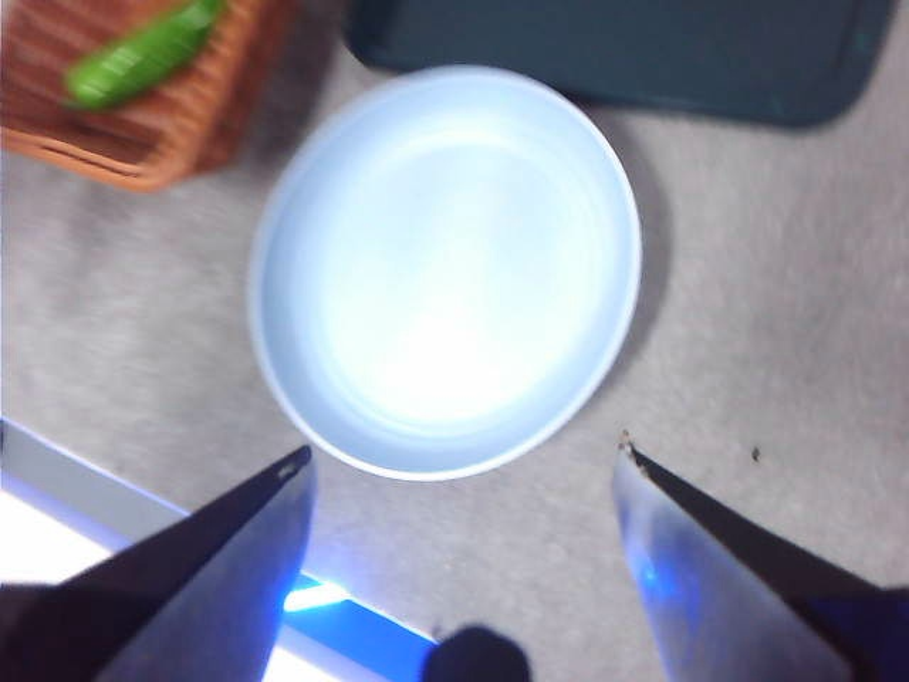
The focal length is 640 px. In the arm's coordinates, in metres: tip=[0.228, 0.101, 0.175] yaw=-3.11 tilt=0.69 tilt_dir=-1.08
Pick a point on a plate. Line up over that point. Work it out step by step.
Plate: pixel (443, 269)
Spot straight below the gripper: (591, 480)
Gap right in the picture ≈ -0.071 m
Gap up in the picture ≈ 0.106 m
Picture right, in the arm's axes = (cos(yaw), sin(yaw)) = (cos(-3.11), sin(-3.11)) = (-1.000, -0.032)
Picture up, in the arm's axes = (-sin(yaw), cos(yaw)) = (0.032, -1.000)
Move = gap right · picture right + gap up · picture up = -0.071 · (-1.000, -0.032) + 0.106 · (0.032, -1.000) = (0.074, -0.104) m
New position = tip + move = (0.228, 0.101) + (0.074, -0.104) = (0.302, -0.003) m
Distance to move = √(0.074² + (-0.104)²) = 0.128 m
Lined up already (within 0.02 m)? 0.128 ≥ 0.02, so no
